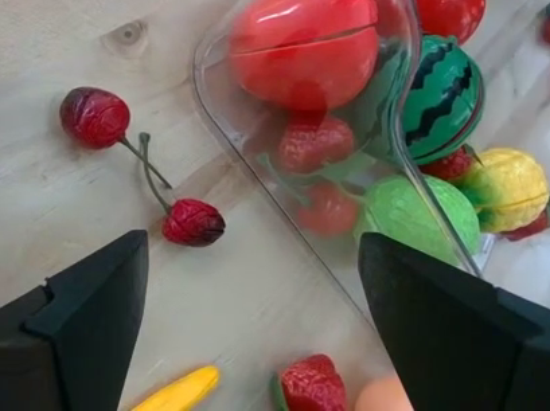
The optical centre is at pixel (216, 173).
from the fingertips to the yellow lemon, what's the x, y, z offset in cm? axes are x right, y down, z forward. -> (14.8, -1.2, 12.7)
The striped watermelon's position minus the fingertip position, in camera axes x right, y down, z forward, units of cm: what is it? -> (8.3, -5.0, 6.7)
